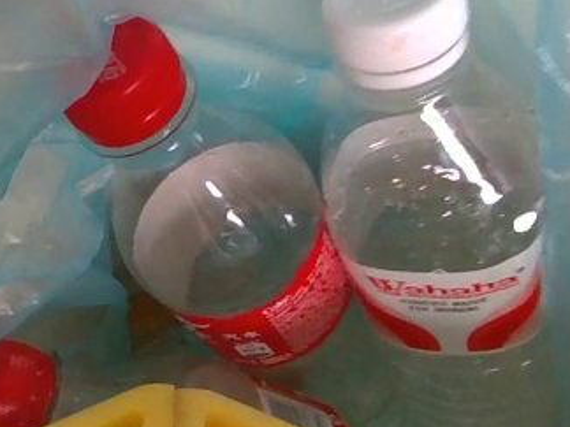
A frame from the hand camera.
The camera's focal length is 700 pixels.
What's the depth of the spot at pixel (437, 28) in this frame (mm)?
152 millimetres

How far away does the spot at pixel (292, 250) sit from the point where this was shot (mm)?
196 millimetres

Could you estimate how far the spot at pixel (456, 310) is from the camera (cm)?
19.8 centimetres

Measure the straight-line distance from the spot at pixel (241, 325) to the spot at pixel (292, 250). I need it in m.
0.027 metres

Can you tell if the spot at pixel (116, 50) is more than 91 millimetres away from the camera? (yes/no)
yes

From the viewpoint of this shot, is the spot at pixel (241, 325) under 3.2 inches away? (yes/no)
no

